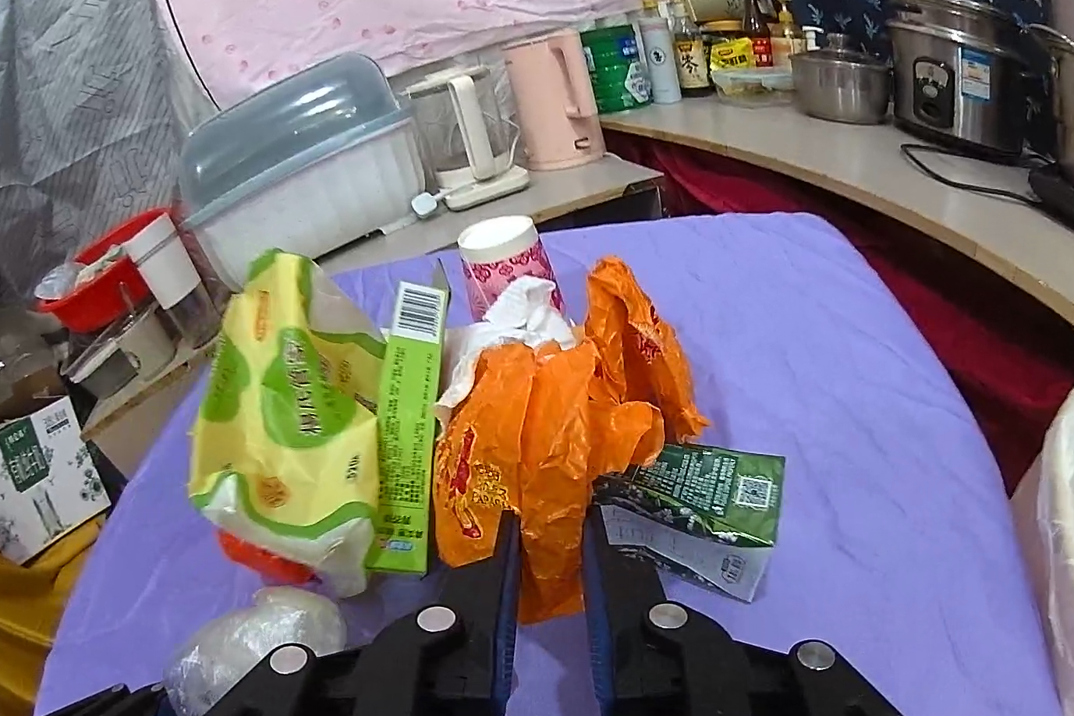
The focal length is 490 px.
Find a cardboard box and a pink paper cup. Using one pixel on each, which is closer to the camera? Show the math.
Cardboard box: at (416, 334), depth ≈ 23.0 cm
Pink paper cup: at (498, 249), depth ≈ 28.5 cm
Comparison: 23.0 < 28.5
Closer to the camera: cardboard box
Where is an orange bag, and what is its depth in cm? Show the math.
Location: (646, 366)
Edges: (594, 267), (671, 440)
Apparent size = √((671 − 594)² + (440 − 267)²) = 189 px
Real size ≈ 7.0 cm
Depth = focal length × real size ÷ apparent size = 490 × 7.0 ÷ 189 = 18.1 cm
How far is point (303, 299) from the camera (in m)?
0.19
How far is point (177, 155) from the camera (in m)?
0.60
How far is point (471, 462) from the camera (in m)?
0.15
